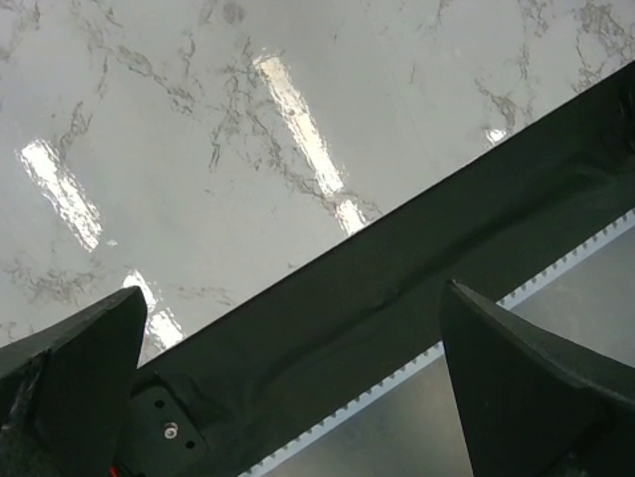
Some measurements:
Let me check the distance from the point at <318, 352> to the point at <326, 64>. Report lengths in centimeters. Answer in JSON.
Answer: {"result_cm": 20.4}
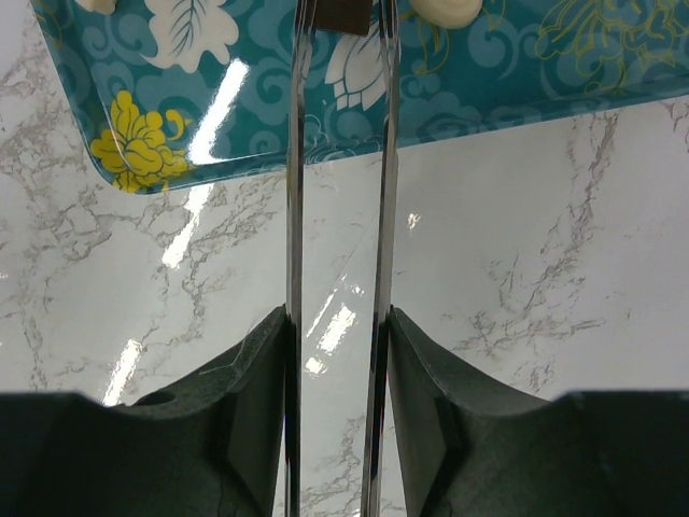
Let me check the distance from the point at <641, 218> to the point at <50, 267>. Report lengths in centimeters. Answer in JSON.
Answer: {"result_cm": 32.8}
